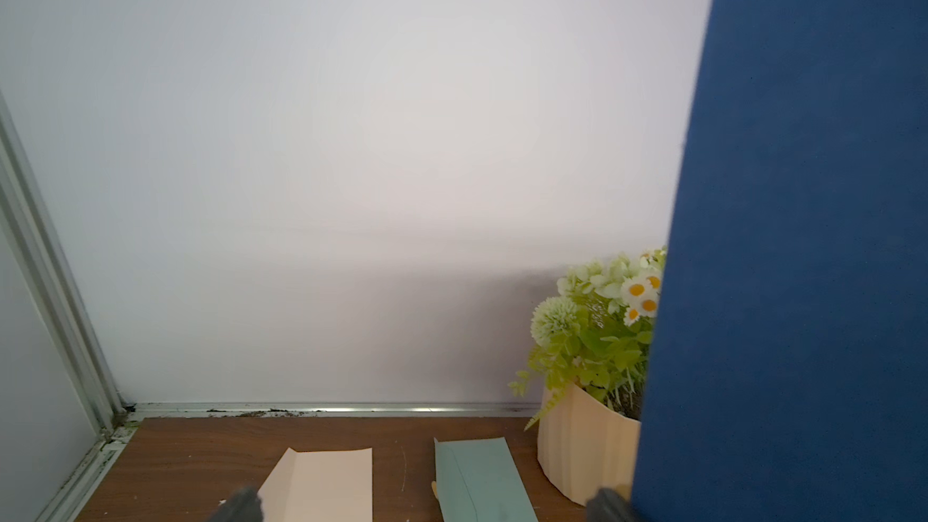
Prompt: How far are the tips of the gripper jaws from the potted plant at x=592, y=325?
Response: Approximately 350 millimetres.

